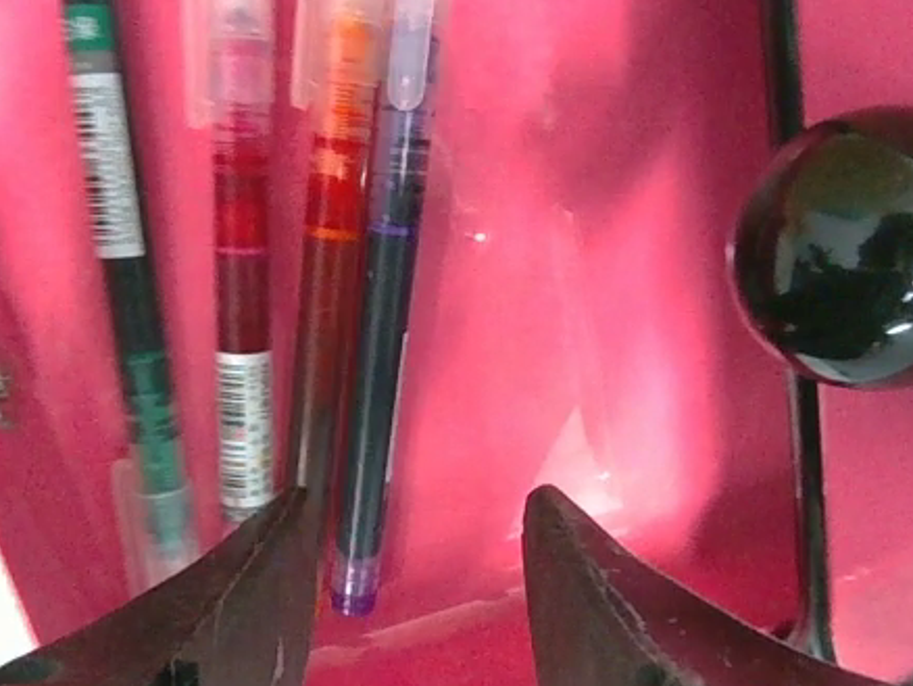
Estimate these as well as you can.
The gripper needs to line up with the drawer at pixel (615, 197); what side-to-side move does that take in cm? right by 3.8
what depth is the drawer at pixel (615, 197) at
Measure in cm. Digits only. 17.3
